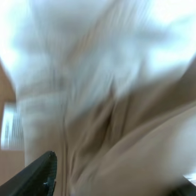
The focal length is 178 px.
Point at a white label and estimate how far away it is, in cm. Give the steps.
Location: (10, 128)
Edge pixels: (1, 126), (21, 126)
Span in the image = 21 - 1 = 20 px
Actual span ≈ 2.0 cm
Distance = focal length * actual span / span in the image = 178 * 2.0 / 20 = 17.8 cm
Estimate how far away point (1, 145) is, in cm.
19.3
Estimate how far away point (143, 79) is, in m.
0.17
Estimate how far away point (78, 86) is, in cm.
16.7
